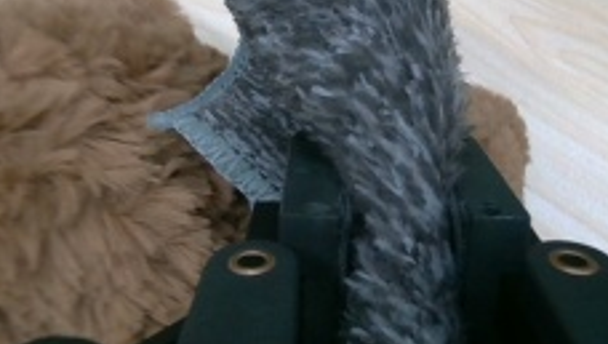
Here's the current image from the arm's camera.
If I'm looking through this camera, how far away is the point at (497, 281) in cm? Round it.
8
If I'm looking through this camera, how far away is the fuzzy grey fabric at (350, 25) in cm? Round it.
8
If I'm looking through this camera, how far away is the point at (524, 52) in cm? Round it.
25
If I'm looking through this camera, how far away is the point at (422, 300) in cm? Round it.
8
